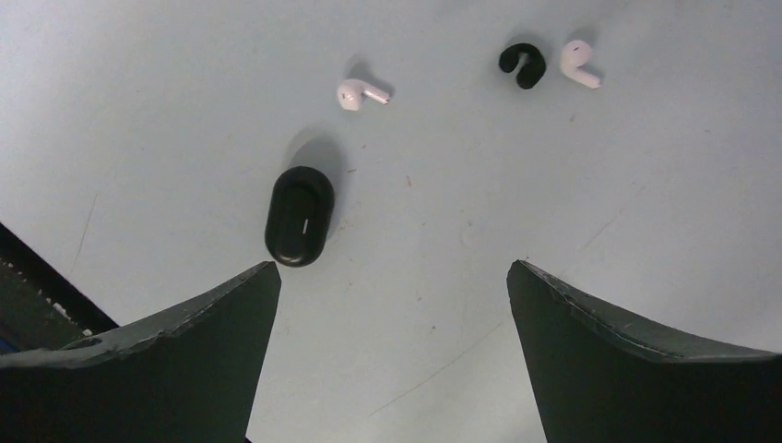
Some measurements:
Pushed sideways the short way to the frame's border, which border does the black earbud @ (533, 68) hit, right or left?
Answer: Right.
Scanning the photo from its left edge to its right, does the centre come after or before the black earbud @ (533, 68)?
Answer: Before.
